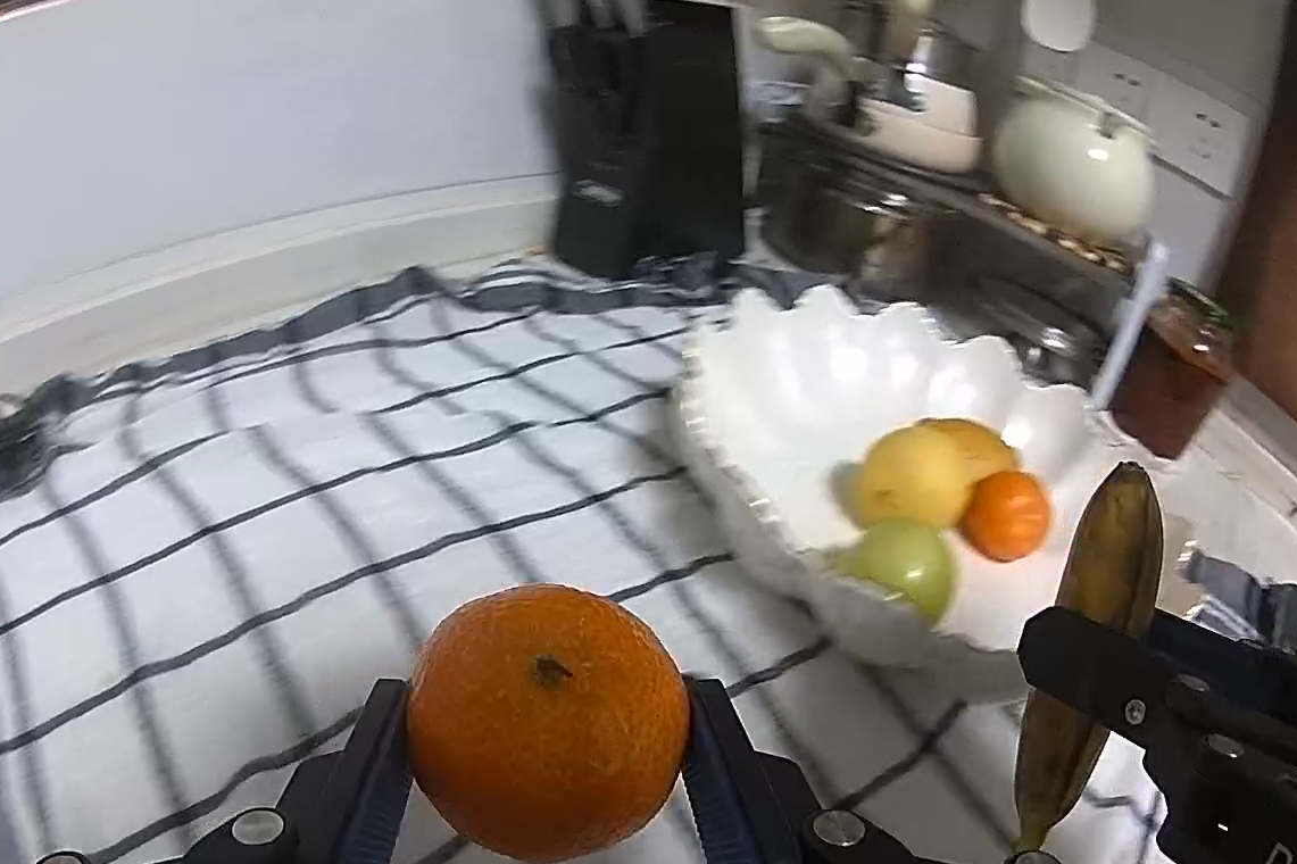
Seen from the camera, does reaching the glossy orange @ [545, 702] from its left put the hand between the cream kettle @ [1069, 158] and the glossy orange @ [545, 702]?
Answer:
no
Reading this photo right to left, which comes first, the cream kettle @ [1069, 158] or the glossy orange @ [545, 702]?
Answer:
the cream kettle
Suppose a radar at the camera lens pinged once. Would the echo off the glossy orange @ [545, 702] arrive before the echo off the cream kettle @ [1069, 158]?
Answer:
yes
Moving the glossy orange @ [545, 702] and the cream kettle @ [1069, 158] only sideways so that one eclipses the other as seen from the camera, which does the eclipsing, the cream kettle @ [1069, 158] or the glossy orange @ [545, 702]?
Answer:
the glossy orange
